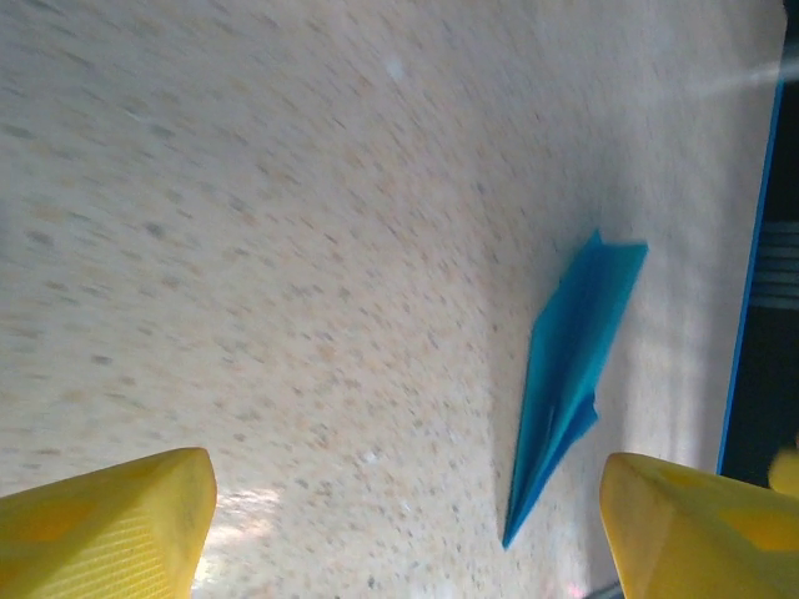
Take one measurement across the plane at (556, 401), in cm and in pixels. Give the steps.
Physical span: about 19.9 cm
Edges: (515, 537), (605, 241)
Span in the image = sqrt((605 - 515)^2 + (537 - 241)^2) = 309 px
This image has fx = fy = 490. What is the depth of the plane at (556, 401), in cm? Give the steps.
Distance = focal length * physical span / span in the image = 490 * 19.9 / 309 = 31.6 cm
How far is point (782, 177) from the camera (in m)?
0.71
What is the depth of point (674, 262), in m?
0.45
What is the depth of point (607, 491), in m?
0.09
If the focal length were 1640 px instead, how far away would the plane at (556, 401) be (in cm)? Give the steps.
Distance = focal length * physical span / span in the image = 1640 * 19.9 / 309 = 105.6 cm
